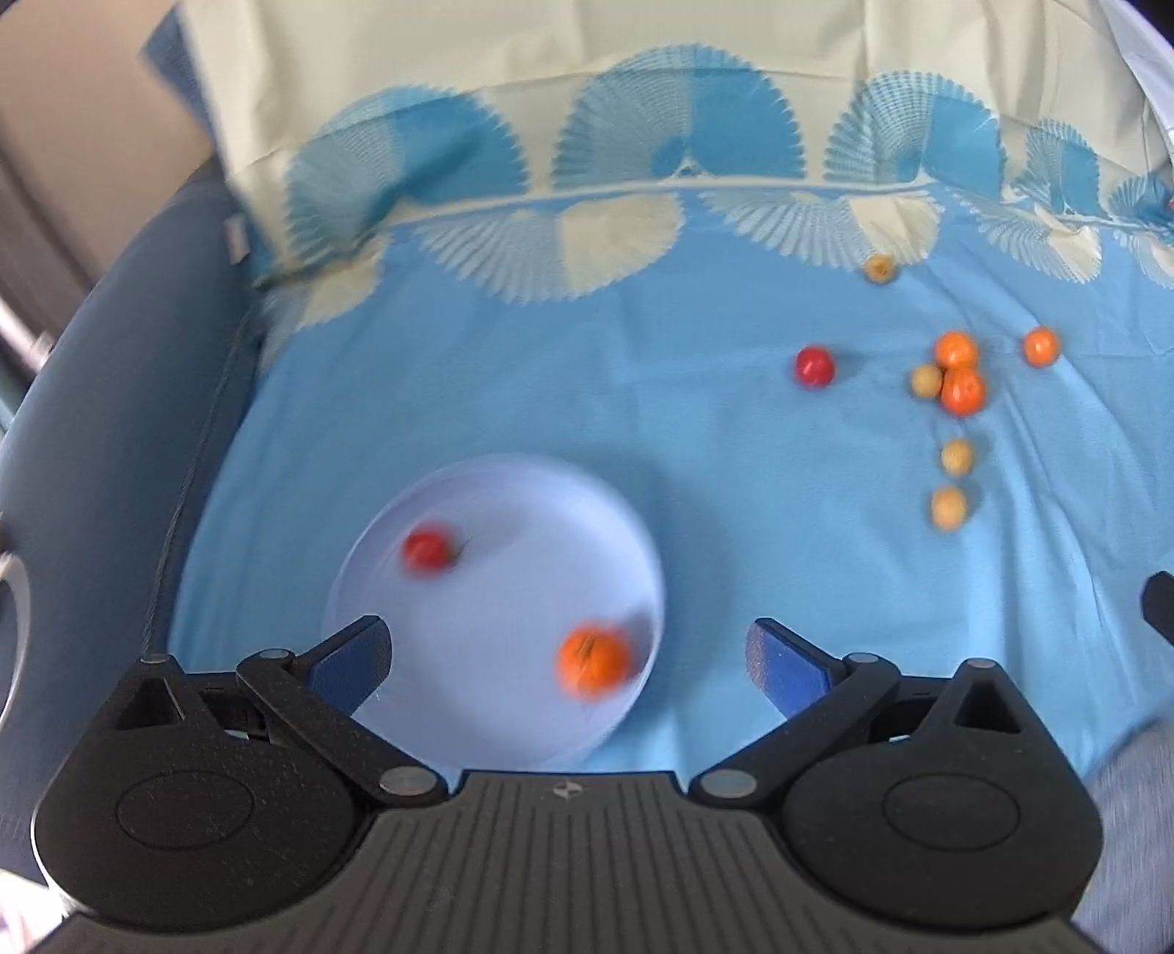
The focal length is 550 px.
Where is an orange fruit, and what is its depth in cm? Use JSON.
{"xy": [592, 658], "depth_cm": 26.4}
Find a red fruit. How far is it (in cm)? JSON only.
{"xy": [428, 550], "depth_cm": 31.9}
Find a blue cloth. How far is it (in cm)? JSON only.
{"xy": [659, 439], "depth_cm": 36.5}
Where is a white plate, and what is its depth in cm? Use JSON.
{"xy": [514, 498], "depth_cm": 34.4}
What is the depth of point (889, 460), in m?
0.33
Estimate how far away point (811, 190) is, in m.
0.48
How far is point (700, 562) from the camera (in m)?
0.32
